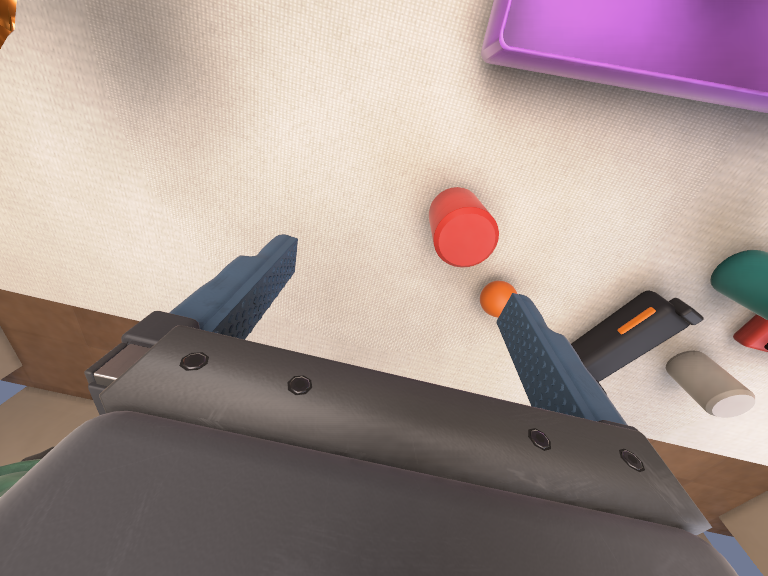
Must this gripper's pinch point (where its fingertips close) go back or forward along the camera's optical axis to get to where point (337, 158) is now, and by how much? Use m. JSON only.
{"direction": "forward", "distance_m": 0.187}

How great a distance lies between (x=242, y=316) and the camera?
3.90 inches

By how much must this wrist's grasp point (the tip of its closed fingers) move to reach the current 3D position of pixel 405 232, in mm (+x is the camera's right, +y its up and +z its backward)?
(18, 69, -226)

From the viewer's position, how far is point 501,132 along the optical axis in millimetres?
314

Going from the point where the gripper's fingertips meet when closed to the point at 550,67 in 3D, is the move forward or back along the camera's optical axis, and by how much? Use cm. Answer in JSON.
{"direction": "forward", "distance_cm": 10.2}

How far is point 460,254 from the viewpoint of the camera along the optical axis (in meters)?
0.287

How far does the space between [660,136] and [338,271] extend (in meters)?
0.393

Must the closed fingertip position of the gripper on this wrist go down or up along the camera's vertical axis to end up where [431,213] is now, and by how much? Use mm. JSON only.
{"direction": "up", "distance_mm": 81}

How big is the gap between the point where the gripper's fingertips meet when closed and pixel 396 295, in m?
0.276

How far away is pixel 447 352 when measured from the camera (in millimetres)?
476

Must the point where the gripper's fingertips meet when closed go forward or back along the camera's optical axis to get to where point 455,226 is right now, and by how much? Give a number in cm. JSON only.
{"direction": "forward", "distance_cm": 12.0}

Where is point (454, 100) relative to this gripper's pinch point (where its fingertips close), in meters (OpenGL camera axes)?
(0.063, 0.190, -0.150)

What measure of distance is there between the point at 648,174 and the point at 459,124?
21.7 centimetres

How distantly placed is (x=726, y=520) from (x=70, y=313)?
4100mm

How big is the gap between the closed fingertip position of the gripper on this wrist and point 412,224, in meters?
0.235

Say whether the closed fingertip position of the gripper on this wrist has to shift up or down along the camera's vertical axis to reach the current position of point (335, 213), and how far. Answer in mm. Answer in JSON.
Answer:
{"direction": "up", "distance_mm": 92}

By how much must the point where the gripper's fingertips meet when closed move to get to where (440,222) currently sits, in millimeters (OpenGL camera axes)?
(44, 59, -124)

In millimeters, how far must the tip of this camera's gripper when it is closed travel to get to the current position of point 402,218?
233

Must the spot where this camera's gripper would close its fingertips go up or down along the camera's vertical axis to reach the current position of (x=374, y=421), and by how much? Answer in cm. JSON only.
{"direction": "down", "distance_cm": 2.8}

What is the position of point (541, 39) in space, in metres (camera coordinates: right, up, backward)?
(0.146, 0.230, -0.271)
